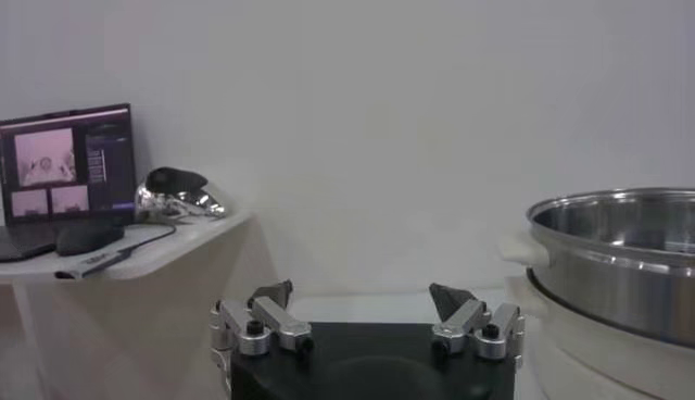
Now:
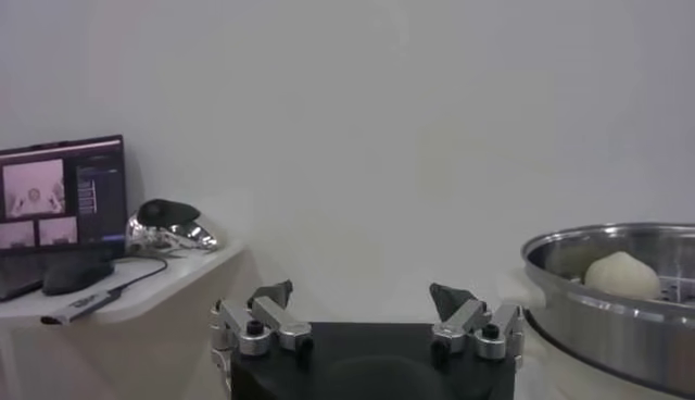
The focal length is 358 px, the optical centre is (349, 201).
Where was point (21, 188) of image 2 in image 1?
[33, 157]
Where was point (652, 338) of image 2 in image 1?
[656, 289]
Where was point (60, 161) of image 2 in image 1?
[69, 130]
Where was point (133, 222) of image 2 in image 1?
[141, 190]
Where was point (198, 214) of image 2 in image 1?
[205, 182]
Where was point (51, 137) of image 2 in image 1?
[60, 106]
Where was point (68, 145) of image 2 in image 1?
[78, 113]
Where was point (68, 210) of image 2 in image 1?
[79, 178]
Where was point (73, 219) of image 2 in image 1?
[84, 187]
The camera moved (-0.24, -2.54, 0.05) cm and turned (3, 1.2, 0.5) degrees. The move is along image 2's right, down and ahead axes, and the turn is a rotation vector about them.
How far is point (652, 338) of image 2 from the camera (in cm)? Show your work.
In image 1: (656, 289)
Lens distortion: small
With the camera's turn undone = (656, 289) rotated by (-3, -1.2, -0.5) degrees = (648, 305)
Parallax in y = 305 − 338 = -33 px
Pixels from centre = 305 − 201 = 104 px
Depth = (focal length × move down − pixels from centre × move ahead) ÷ parallax = (358 × (-2.54) − 104 × 0.05) ÷ (-33) = (-909.32 − 5.2) ÷ (-33) = -914.52 ÷ (-33) = 27.7 cm
